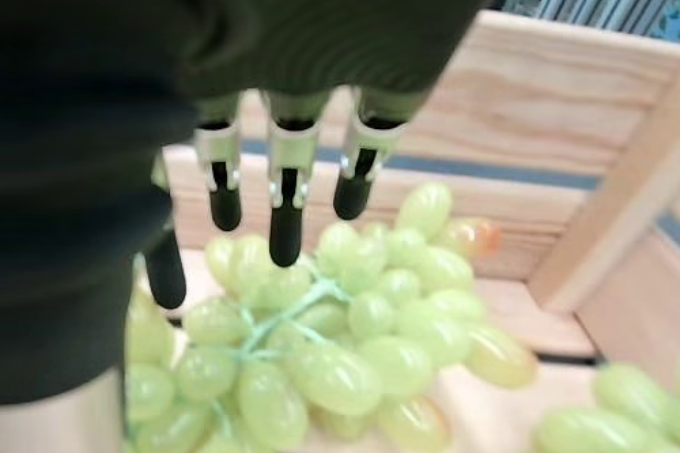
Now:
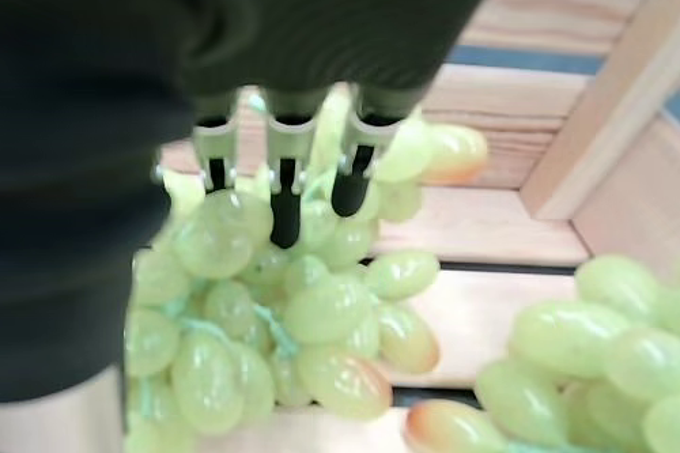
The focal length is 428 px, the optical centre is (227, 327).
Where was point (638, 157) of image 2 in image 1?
[636, 263]
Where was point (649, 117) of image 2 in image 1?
[643, 231]
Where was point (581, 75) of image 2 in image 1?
[580, 190]
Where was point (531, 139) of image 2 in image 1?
[536, 240]
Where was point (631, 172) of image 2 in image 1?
[630, 276]
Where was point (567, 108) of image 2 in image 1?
[568, 216]
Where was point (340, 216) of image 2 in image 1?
moved
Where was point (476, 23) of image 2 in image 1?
[488, 148]
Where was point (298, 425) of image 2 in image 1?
out of view
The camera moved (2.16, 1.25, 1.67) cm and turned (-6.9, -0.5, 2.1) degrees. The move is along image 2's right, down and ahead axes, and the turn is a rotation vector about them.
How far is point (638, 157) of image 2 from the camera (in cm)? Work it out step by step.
Match in image 1: (636, 263)
Lens distortion: small
With the camera's turn undone = (636, 263) rotated by (6.9, 0.5, -2.1) degrees = (651, 193)
Shift in y = 193 − 157 = 36 px
Pixels from centre = 193 − 327 = -134 px
Depth = (focal length × move down − pixels from centre × move ahead) / shift = (428 × 1.25 − (-134) × 1.67) / 36 = (535 − (-223.78)) / 36 = 758.78 / 36 = 21.1 cm
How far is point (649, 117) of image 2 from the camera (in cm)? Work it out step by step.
Match in image 1: (643, 231)
Lens distortion: small
With the camera's turn undone = (643, 231) rotated by (6.9, 0.5, -2.1) degrees = (661, 158)
Shift in y = 158 − 117 = 41 px
Pixels from centre = 158 − 327 = -169 px
Depth = (focal length × move down − pixels from centre × move ahead) / shift = (428 × 1.25 − (-169) × 1.67) / 41 = (535 − (-282.23)) / 41 = 817.23 / 41 = 19.9 cm
